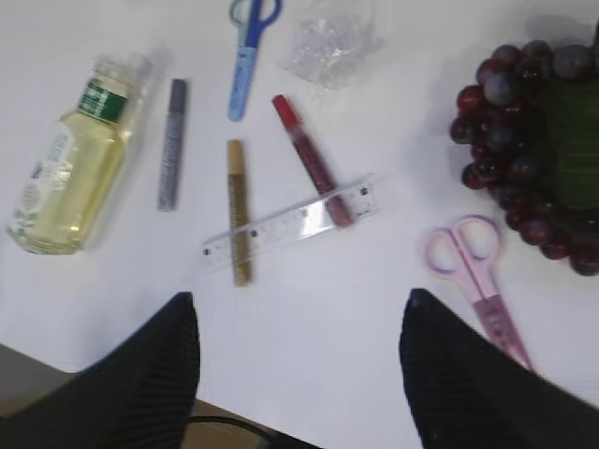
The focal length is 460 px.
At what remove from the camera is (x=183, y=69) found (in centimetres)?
46.2

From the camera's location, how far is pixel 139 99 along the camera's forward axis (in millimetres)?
483

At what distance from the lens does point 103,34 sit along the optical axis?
52.9 centimetres

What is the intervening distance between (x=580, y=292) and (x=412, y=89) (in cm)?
17.7

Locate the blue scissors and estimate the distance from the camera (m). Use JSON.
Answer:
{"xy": [246, 48], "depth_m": 0.419}

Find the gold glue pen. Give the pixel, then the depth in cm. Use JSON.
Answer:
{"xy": [240, 210], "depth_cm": 39.7}

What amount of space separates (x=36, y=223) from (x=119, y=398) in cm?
43.9

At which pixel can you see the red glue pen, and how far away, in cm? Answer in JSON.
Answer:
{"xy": [313, 162], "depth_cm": 36.5}

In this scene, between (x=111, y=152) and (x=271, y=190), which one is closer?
(x=271, y=190)

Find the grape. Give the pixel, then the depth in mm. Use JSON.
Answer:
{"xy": [529, 154], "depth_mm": 275}

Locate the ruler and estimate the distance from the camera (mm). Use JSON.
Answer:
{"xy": [292, 224], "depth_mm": 371}

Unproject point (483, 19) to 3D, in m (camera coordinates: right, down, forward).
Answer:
(0.129, -0.133, 0.328)

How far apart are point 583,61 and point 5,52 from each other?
0.681 meters

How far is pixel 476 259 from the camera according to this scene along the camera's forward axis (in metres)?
0.306

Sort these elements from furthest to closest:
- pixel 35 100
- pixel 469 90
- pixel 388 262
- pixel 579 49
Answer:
pixel 35 100 → pixel 388 262 → pixel 469 90 → pixel 579 49

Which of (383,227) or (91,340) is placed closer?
(383,227)

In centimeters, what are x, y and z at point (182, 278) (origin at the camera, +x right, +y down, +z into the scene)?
(-11.0, 6.6, 42.7)

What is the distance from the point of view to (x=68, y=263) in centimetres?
50.7

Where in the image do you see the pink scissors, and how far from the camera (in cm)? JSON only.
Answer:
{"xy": [479, 275], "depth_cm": 30.4}

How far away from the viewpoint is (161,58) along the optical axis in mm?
479

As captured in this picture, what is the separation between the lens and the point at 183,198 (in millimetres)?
439

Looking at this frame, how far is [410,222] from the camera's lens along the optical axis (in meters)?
0.333

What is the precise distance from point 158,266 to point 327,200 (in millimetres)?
191
